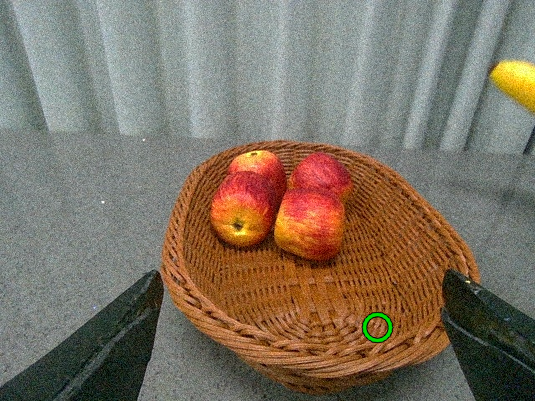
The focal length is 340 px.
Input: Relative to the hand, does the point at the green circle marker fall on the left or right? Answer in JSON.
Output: {"result": "right"}
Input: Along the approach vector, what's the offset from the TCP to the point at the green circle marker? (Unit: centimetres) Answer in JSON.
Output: {"result_cm": 9.7}
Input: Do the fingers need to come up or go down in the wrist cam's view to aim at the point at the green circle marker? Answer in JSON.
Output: {"result": "down"}
